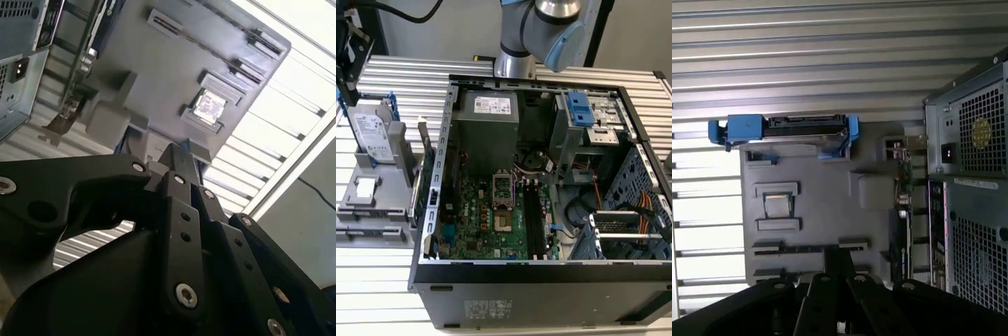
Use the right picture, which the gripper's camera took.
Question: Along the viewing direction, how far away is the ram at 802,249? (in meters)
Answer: ~0.356 m

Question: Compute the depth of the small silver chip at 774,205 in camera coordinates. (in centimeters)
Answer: ~35.2 cm

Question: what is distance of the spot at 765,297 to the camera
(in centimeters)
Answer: ~9.6 cm

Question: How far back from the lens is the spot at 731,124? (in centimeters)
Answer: ~20.8 cm

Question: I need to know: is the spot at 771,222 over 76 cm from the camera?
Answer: No

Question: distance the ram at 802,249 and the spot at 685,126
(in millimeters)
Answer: ~224 mm

